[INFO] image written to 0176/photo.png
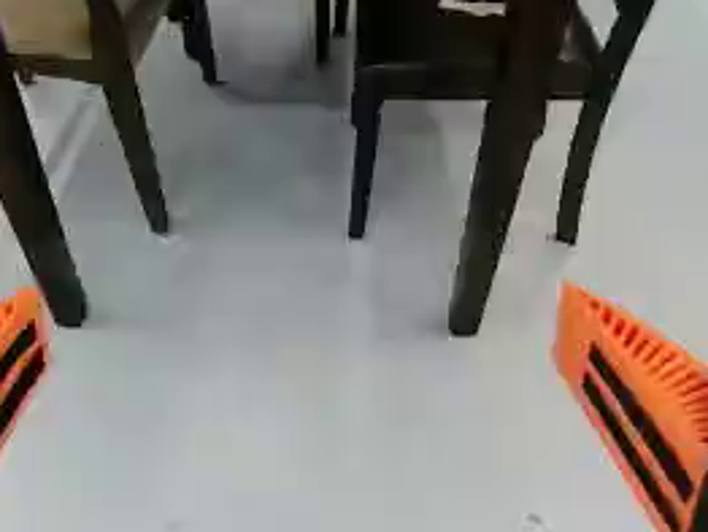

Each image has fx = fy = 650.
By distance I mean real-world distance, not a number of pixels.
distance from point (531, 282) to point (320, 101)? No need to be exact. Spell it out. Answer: Two feet
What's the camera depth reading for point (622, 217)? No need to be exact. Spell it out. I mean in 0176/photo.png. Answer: Four feet
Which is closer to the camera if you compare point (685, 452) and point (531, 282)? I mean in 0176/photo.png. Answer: Point (685, 452)
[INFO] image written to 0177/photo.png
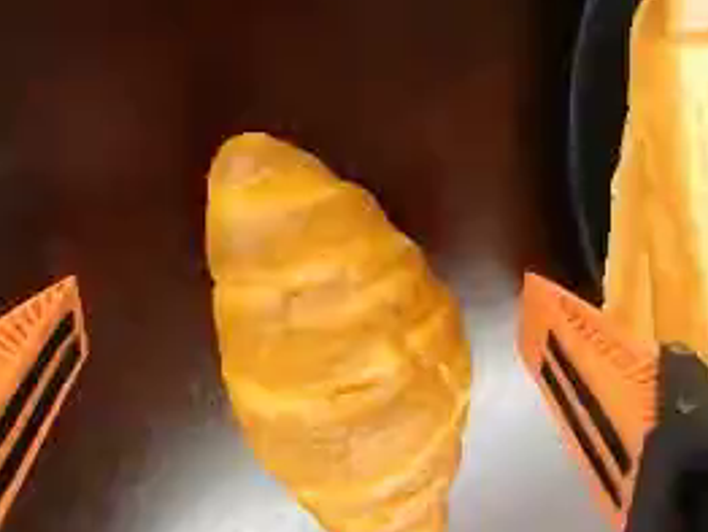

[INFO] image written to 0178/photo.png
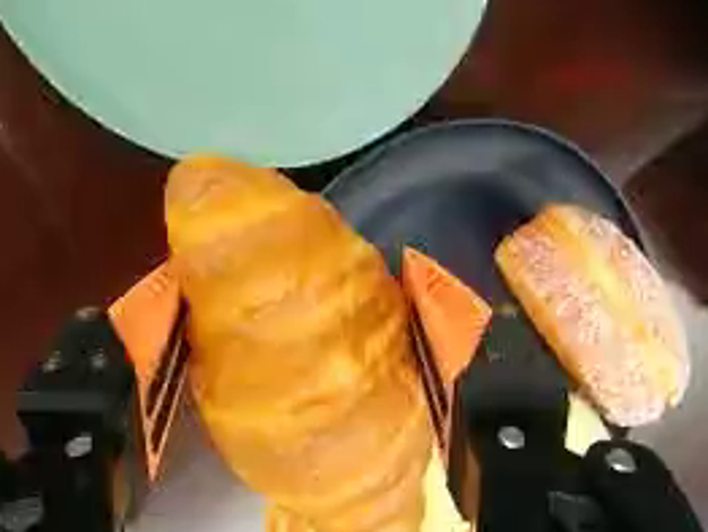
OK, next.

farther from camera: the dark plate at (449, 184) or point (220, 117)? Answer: The dark plate at (449, 184)
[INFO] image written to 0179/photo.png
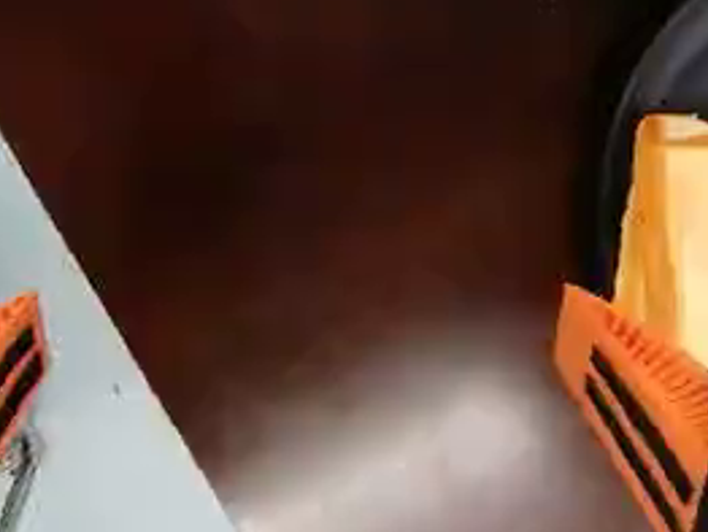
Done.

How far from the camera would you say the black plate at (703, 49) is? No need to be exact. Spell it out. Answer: One foot
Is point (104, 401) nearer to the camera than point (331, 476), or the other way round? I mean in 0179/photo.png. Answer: Point (331, 476)
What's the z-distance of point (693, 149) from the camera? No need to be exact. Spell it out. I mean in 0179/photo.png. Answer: One foot
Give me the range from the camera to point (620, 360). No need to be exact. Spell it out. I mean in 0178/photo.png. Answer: One foot
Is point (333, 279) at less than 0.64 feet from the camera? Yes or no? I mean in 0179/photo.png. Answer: No
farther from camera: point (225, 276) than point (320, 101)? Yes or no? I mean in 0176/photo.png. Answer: No
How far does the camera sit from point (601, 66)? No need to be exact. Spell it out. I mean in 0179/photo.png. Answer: One foot
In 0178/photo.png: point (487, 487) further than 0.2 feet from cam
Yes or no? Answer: Yes
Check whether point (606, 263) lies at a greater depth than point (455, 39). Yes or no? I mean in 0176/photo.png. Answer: Yes
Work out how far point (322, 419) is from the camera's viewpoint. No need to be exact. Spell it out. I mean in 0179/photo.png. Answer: One foot
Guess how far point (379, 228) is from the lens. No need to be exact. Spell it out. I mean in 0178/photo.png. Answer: One foot
